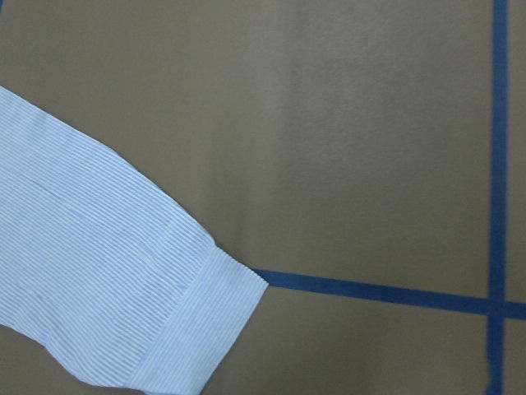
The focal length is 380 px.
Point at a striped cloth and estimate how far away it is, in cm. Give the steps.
Position in the image: (116, 280)
Edges: (31, 337), (143, 177)
Span in the image = sqrt((143 - 31)^2 + (337 - 177)^2) = 195 px
Physical span ≈ 13.7 cm
Distance = focal length * physical span / span in the image = 380 * 13.7 / 195 = 26.7 cm
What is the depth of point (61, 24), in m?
0.310
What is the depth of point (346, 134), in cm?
25.9
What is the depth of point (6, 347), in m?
0.270
